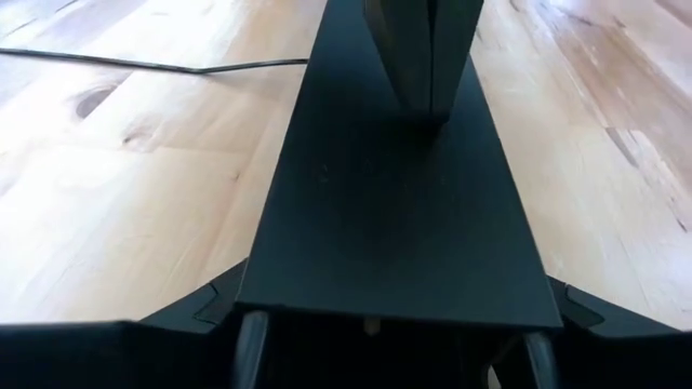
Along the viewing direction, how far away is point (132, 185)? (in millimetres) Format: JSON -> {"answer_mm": 139}
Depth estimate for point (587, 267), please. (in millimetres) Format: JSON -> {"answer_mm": 115}
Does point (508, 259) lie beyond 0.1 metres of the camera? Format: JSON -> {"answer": false}
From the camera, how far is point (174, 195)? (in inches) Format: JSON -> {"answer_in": 5.3}
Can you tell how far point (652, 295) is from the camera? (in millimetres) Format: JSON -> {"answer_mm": 109}
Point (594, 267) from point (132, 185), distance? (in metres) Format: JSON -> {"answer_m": 0.172}
